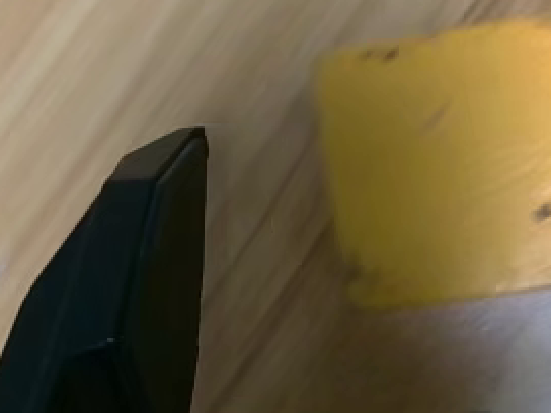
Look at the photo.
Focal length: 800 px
Question: Let me check the distance from the point at 242,106 to the point at 146,365. [cm]
Answer: 8.5

Question: depth of the point at 547,138
[cm]
Answer: 11.4

Question: Now determine: the point at 187,296 or the point at 31,407, which is farther from the camera?
Answer: point at 187,296

Question: Estimate the distance from the camera to the point at 175,328. [cm]
Answer: 10.2

Question: What is the true 3D distance from the point at 187,296 to the point at 547,138 (cm)?
Answer: 5.6

Question: The point at 242,106: less than 9 cm from camera? (Y/N)
Answer: N

Question: Give me the depth of the point at 17,209. [cm]
Answer: 16.8

Question: How far away from the viewer does the point at 146,365 sit (cm)?
Answer: 8.7

